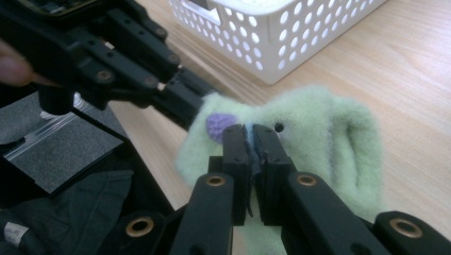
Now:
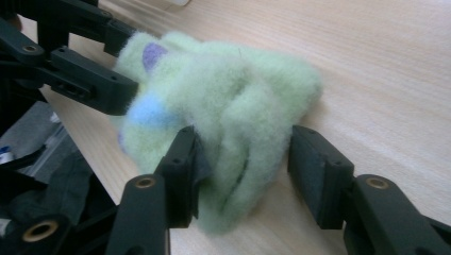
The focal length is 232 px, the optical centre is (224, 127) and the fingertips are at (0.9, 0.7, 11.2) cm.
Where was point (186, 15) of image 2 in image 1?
[272, 92]
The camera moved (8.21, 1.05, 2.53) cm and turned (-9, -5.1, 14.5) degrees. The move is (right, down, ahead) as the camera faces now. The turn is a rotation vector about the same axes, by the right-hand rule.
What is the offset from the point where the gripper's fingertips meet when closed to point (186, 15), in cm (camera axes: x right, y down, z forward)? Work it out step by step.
Match in image 1: (272, 92)
Lens distortion: small
Without the rotation = (272, 92) rotated by (9, 5.1, -14.5) degrees = (280, 38)
Parallax in x = 280 − 186 = 94 px
Pixels from centre = 280 − 224 = 56 px
Depth = (focal length × move right − pixels from centre × move ahead) ÷ parallax = (232 × 8.21 − 56 × 2.53) ÷ 94 = (1904.72 − 141.68) ÷ 94 = 1763.04 ÷ 94 = 18.8 cm
Right of the camera = (x − centre x) × depth ÷ focal length = (186 − 224) × 18.8 ÷ 232 = -3.1 cm
Down from the camera = (y − centre y) × depth ÷ focal length = (15 − 127) × 18.8 ÷ 232 = -9.1 cm
From the fingertips = (right, down, depth) − fingertips = (-3.1, -9.1, 18.8) − (0.9, 0.7, 11.2) = (-4.0, -9.8, 7.6) cm
If I closed now, would that point be between the fingertips? no
